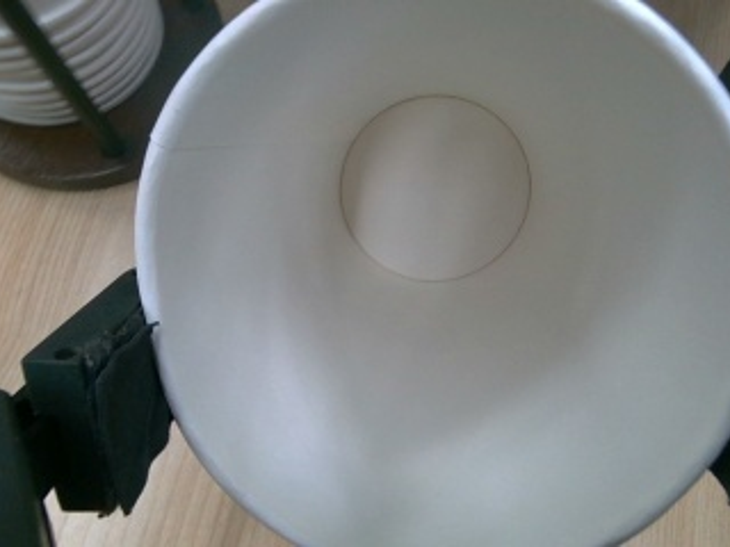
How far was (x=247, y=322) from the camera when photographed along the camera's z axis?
91mm

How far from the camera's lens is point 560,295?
0.324 feet

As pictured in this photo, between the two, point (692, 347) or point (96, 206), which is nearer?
point (692, 347)

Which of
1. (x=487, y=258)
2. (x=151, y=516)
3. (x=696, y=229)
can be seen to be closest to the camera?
(x=696, y=229)

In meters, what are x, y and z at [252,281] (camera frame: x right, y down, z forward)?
(-0.021, 0.001, 0.093)

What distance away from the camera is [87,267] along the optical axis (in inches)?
6.64

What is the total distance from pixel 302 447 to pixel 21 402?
42 millimetres

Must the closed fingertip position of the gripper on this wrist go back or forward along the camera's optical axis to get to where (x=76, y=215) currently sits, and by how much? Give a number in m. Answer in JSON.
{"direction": "forward", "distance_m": 0.059}

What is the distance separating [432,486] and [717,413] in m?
0.044

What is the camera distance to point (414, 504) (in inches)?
3.22

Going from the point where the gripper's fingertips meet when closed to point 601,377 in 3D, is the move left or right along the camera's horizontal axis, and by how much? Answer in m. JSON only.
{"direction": "right", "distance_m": 0.032}

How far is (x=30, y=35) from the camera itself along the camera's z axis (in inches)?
4.20

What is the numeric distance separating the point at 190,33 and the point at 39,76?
0.193 ft

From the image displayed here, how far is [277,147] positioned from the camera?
0.090 metres

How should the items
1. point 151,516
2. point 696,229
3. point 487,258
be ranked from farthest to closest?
point 151,516, point 487,258, point 696,229

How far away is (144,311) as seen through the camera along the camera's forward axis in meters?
0.074

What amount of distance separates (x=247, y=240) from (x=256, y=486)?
4.3 cm

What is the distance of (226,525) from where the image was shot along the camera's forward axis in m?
0.158

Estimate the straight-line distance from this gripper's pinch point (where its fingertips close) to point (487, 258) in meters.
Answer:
0.031

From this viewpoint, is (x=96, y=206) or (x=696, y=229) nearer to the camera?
(x=696, y=229)

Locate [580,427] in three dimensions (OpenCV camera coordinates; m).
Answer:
(0.036, 0.025, 0.082)

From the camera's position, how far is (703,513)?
0.182 metres

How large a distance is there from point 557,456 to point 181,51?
0.579ft

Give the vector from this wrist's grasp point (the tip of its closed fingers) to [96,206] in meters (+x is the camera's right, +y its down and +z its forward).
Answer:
(-0.104, -0.030, 0.061)

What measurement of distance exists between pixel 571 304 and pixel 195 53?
0.515 feet

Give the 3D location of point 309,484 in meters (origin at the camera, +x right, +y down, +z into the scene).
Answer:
(-0.009, 0.034, 0.080)
